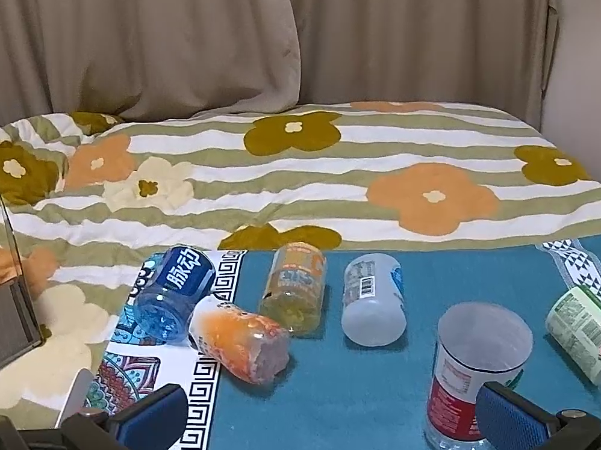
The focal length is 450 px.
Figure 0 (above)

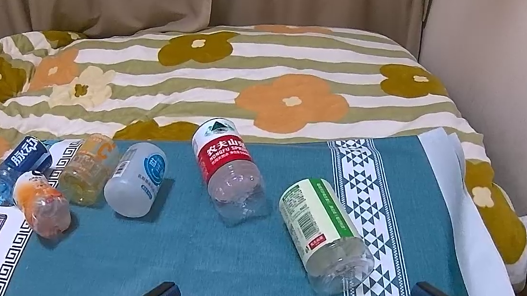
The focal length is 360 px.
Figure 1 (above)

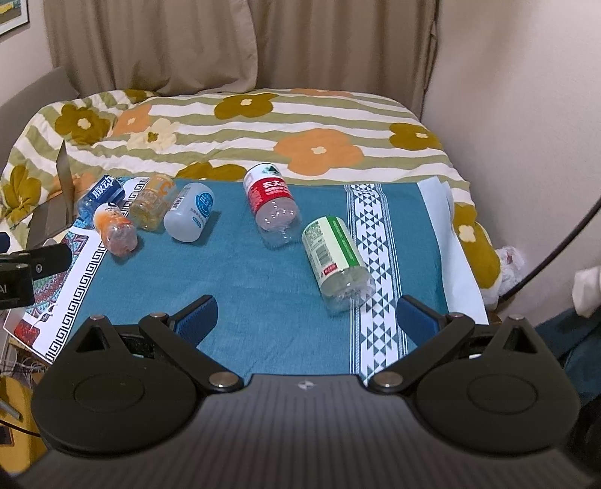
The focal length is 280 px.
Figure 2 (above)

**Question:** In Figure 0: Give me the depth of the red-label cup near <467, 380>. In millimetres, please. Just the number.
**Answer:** 265

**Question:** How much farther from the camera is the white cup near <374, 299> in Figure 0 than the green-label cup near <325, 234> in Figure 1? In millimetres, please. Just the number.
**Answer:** 75

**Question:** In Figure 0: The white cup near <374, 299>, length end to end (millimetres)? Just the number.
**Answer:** 91

